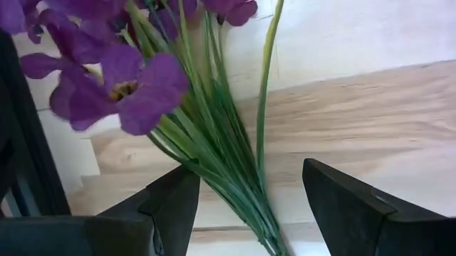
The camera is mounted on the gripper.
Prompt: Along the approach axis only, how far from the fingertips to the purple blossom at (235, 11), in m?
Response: 0.037 metres

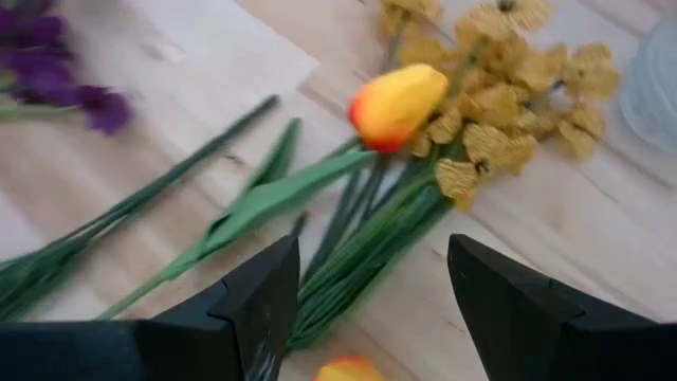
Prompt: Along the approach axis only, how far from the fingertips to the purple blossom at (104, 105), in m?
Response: 0.098 metres

